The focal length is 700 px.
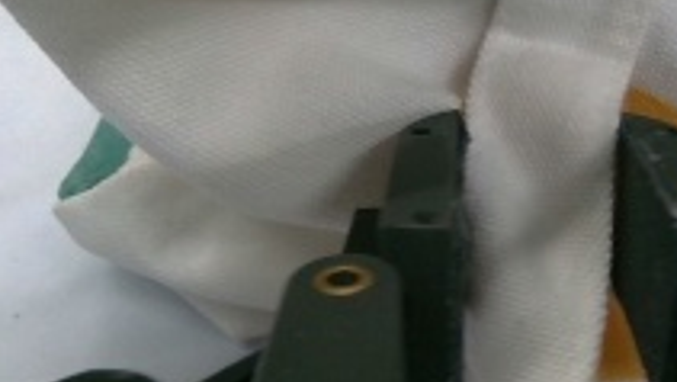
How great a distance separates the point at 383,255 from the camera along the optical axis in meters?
0.08

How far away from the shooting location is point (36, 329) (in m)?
0.14

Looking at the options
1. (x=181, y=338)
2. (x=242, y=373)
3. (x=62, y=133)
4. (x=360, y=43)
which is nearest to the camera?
(x=242, y=373)

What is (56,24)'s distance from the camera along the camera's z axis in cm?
8.8

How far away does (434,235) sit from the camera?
0.07 metres

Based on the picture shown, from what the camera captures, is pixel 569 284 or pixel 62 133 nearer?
pixel 569 284

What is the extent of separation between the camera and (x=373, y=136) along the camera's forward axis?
0.10 metres

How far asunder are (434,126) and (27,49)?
0.440 feet

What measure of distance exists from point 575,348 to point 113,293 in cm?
9.3

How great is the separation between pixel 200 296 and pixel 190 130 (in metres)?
0.04

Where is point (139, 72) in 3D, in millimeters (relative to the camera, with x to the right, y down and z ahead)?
(-24, -15, 90)

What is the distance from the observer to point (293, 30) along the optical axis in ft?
0.30

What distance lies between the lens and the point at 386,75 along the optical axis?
0.09 m

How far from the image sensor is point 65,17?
0.286ft

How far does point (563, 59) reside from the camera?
9.1 cm

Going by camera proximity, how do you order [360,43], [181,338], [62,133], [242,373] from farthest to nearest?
1. [62,133]
2. [181,338]
3. [360,43]
4. [242,373]

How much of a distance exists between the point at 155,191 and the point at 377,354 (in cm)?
7.3

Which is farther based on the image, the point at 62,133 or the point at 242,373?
the point at 62,133

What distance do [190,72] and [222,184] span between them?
0.02 metres

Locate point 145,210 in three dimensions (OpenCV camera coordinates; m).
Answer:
(-0.032, 0.003, 0.126)

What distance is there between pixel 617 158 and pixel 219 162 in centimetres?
5.3

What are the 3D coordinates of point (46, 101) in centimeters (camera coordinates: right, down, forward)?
(-6.8, -2.2, 18.0)

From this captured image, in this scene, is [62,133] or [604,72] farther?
[62,133]
